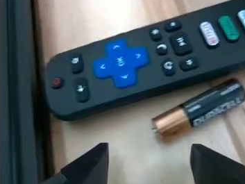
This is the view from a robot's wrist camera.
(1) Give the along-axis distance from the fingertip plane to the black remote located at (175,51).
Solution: 2.0 cm.
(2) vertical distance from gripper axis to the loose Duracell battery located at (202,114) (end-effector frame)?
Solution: 1.7 cm up.
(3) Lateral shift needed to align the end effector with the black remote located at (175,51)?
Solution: 1.3 cm right.
